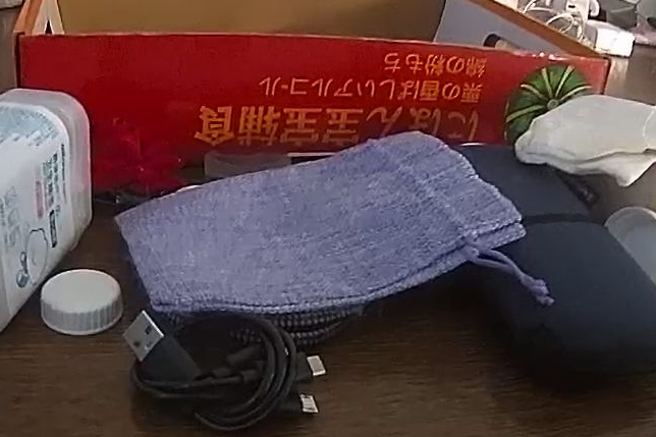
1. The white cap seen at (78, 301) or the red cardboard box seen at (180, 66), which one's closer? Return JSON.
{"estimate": "white cap"}
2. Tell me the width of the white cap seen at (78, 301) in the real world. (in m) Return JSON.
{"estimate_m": 0.028}
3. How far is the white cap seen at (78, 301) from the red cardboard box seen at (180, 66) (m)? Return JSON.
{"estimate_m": 0.143}
